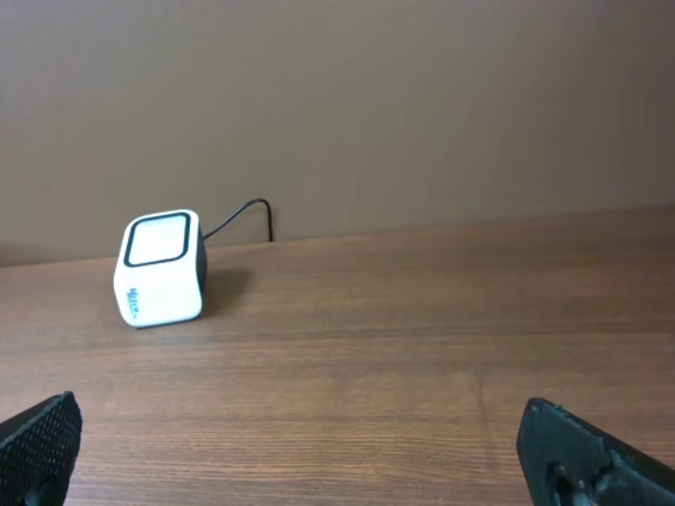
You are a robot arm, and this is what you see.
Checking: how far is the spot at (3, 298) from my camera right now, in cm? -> 58.3 cm
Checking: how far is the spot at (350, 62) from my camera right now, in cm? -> 53.3 cm
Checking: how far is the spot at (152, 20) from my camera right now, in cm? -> 51.5 cm
